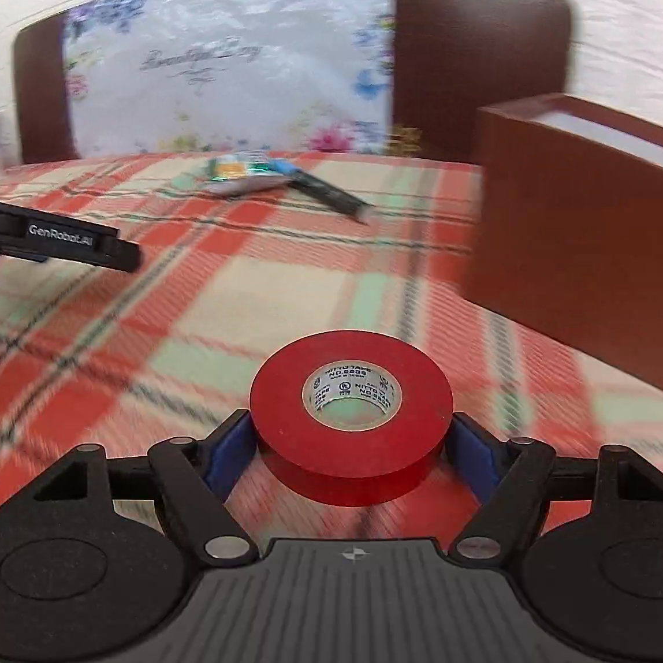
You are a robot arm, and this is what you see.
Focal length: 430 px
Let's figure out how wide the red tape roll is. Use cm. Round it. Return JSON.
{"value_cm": 6}
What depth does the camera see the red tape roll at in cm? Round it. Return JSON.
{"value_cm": 11}
